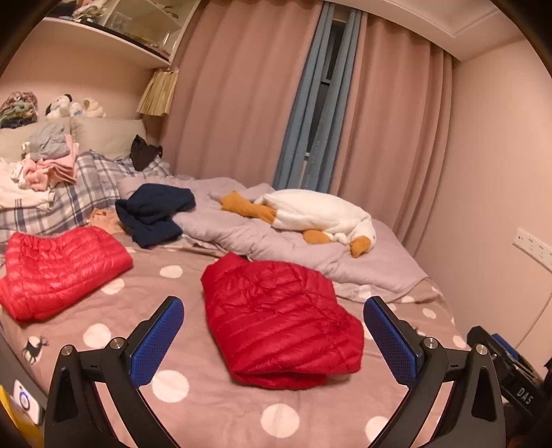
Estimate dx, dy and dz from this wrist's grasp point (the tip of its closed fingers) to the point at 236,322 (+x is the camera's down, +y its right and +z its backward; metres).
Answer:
(0.127, -0.072, -0.238)

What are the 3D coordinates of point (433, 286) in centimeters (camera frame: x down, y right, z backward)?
(22.2, 70.3, -73.0)

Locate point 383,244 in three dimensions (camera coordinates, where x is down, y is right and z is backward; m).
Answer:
(0.045, 0.597, -1.068)

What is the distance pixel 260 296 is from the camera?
1.384 feet

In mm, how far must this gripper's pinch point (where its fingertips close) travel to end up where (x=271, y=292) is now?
304

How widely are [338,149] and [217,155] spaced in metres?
0.893

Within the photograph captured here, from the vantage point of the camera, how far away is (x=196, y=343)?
1.255ft

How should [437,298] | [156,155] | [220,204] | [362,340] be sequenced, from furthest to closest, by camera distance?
1. [156,155]
2. [220,204]
3. [437,298]
4. [362,340]

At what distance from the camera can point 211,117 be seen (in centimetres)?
139.9

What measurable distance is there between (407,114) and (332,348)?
166.9cm

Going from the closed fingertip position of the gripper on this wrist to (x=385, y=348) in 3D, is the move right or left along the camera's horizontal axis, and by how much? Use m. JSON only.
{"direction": "right", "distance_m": 0.054}

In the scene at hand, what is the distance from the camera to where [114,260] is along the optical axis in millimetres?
461

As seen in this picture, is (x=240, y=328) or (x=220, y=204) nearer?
(x=240, y=328)

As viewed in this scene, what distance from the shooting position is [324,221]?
2.970 ft

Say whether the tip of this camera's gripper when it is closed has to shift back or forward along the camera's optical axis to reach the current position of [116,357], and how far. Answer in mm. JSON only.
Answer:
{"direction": "back", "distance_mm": 77}

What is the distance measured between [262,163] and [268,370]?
1413 mm

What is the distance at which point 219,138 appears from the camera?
1.454 metres

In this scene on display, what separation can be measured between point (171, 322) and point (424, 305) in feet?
2.997

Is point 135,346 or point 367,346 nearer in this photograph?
point 135,346

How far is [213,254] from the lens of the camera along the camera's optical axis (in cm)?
72.4

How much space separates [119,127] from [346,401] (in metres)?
1.750

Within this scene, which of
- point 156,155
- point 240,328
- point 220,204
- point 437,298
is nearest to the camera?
point 240,328

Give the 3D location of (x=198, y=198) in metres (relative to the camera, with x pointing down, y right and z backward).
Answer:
(-0.206, -0.420, -1.104)

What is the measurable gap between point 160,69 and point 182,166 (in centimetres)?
92.7

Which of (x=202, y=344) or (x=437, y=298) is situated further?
(x=437, y=298)

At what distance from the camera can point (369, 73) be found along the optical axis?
111.8 cm

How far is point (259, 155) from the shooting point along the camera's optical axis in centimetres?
147.6
